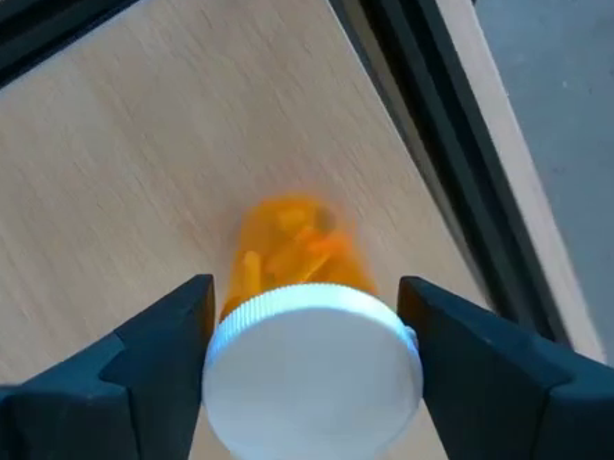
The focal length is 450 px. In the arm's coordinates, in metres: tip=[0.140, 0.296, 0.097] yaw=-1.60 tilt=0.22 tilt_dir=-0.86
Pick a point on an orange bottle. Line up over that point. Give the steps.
Orange bottle: pixel (294, 247)
Where the gripper would land: (308, 294)
Offset right in the picture ≈ 0.004 m
Offset up in the picture ≈ 0.002 m
Picture right, in the arm's axes = (cos(yaw), sin(yaw)) = (cos(-1.60), sin(-1.60)) = (-0.029, -1.000)
Picture up, in the arm's axes = (-sin(yaw), cos(yaw)) = (1.000, -0.029)
Move = offset right × picture right + offset up × picture up = 0.004 × (-0.029, -1.000) + 0.002 × (1.000, -0.029) = (0.002, -0.004) m
Goal = tip + move = (0.140, 0.296) + (0.002, -0.004) = (0.142, 0.292) m
Distance to move = √(0.002² + (-0.004)²) = 0.004 m
Lined up before moving (within 0.02 m)? 0.004 < 0.02, so yes
